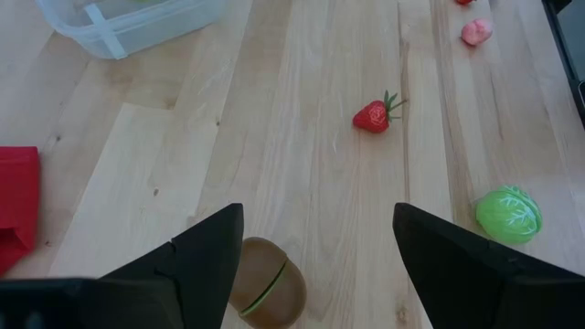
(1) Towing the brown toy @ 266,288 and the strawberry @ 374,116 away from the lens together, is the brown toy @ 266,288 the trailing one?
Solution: Yes.
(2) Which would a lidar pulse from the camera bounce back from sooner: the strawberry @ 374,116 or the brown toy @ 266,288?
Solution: The brown toy.
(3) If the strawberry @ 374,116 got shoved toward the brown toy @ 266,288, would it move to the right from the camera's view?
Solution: No.
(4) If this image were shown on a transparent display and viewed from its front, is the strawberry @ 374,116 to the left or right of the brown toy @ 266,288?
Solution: Right.
